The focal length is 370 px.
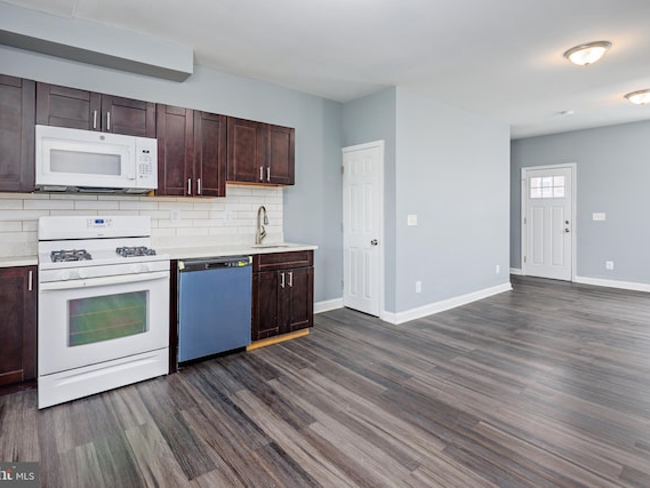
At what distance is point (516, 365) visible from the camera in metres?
3.09

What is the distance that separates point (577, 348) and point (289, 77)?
13.0 feet

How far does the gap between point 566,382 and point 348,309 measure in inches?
101

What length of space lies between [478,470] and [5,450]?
8.03 ft

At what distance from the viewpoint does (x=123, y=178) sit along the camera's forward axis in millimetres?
2950

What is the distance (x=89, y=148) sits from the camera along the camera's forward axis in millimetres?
2794

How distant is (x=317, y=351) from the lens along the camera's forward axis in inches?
134

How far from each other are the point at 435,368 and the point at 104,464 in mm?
2327

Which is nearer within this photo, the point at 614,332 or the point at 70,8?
the point at 70,8

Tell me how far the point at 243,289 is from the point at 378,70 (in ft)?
8.44

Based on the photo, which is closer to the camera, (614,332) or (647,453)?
(647,453)

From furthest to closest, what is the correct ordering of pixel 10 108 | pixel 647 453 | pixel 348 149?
pixel 348 149
pixel 10 108
pixel 647 453

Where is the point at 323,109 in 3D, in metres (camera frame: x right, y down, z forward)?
(-0.01, -1.72, 4.73)

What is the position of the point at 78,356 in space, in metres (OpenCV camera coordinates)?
(-1.65, 0.75, 2.48)

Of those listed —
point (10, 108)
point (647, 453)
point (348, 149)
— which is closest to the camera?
point (647, 453)

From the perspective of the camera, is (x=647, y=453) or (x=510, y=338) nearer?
(x=647, y=453)

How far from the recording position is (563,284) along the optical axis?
653 centimetres

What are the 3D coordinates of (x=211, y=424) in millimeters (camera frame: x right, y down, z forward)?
(-679, 1084, 2224)

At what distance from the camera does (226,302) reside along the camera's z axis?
320 cm

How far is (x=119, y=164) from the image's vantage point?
2.93 m

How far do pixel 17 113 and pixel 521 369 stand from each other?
13.8 feet

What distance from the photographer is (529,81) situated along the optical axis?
416 cm

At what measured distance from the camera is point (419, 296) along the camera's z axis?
4564 mm
